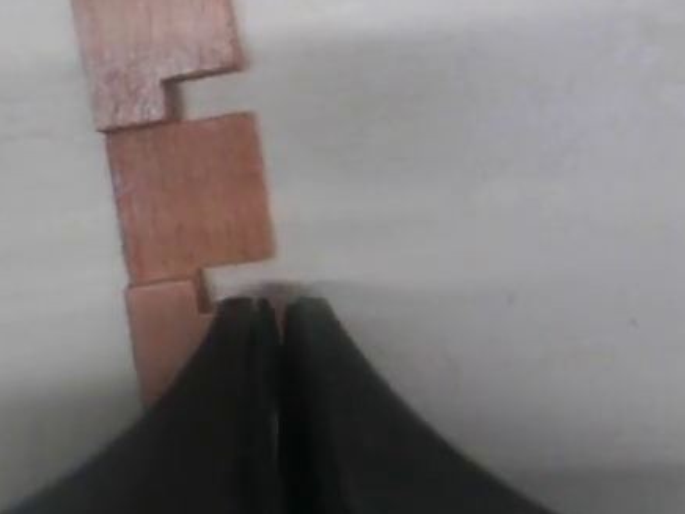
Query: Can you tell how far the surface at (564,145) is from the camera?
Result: Approximately 124 mm
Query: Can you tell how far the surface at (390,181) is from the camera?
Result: Approximately 126 mm
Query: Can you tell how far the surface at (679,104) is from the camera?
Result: Approximately 123 mm
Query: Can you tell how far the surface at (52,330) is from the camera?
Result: Approximately 132 mm
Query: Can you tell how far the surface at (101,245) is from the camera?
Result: Approximately 130 mm
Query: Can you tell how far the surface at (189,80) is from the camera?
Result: Approximately 125 mm
